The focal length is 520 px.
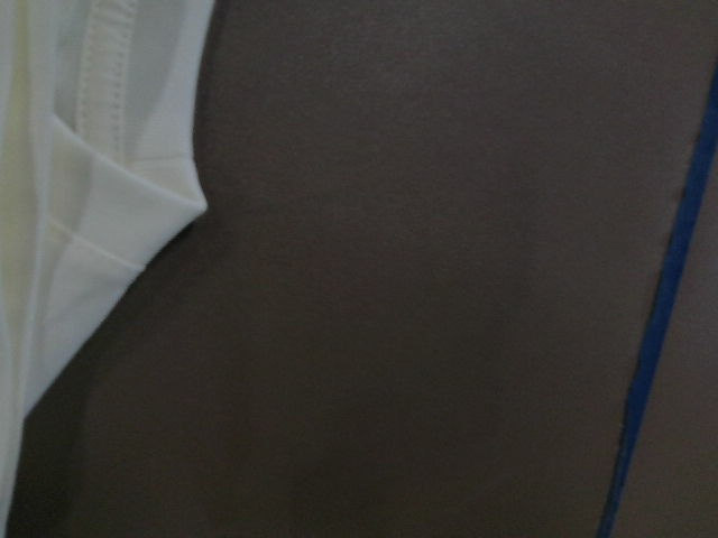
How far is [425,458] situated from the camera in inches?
6.86

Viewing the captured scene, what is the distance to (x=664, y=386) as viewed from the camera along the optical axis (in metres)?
0.202

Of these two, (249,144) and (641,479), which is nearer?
(249,144)

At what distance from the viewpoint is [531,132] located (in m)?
0.178

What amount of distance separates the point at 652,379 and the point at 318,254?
5.51 inches

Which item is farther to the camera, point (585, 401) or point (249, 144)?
point (585, 401)

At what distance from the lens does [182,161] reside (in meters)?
0.143

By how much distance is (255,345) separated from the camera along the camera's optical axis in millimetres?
155

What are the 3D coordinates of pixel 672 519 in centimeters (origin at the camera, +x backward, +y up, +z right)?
(-20.7, -10.1, 12.5)

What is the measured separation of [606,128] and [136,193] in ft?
0.522

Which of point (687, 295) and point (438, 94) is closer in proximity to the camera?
point (438, 94)

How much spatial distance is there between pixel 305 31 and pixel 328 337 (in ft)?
0.303

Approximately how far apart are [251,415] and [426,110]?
0.110 meters

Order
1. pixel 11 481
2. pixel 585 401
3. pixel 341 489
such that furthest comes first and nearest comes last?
pixel 585 401
pixel 341 489
pixel 11 481

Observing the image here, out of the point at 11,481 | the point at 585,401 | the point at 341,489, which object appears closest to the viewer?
the point at 11,481

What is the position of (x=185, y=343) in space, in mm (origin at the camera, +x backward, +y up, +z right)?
(-149, -22, -50)

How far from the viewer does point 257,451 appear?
0.158m

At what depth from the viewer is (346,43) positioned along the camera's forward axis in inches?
6.21

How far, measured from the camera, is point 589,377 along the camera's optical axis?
19.1 cm

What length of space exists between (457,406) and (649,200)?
0.348 feet

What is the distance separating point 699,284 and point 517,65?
0.372 ft

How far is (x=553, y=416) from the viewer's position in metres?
0.188

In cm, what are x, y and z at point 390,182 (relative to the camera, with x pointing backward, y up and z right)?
(-16.5, 2.7, 1.0)
